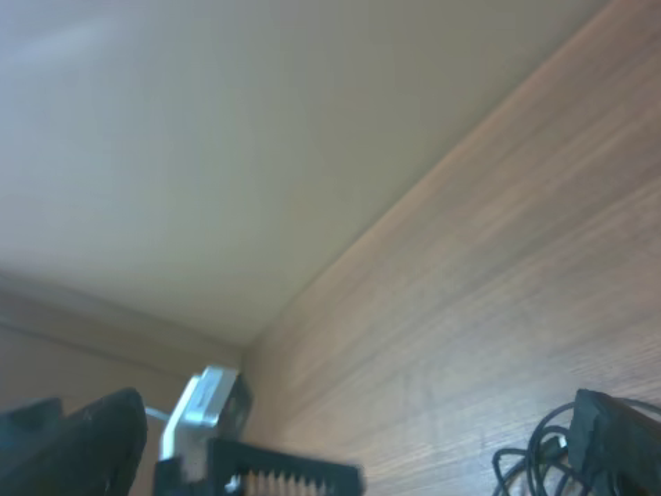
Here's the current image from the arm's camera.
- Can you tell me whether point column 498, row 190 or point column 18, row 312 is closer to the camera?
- Point column 498, row 190
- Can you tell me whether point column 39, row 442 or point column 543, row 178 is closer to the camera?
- Point column 39, row 442
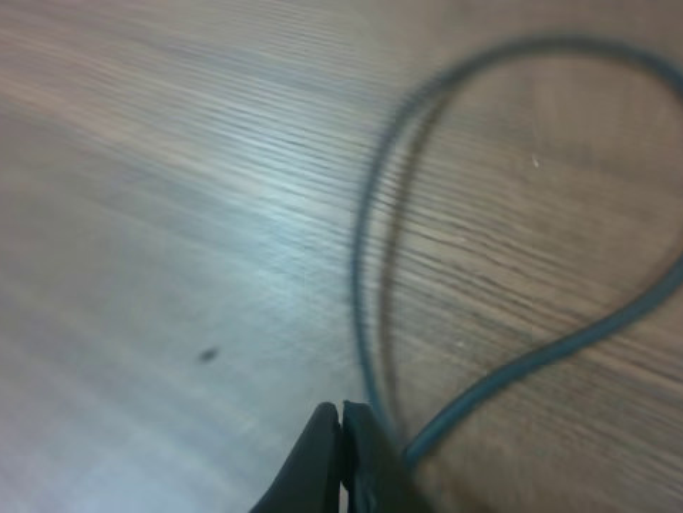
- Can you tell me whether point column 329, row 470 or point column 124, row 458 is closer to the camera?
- Point column 329, row 470
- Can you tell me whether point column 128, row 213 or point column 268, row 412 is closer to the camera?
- Point column 268, row 412
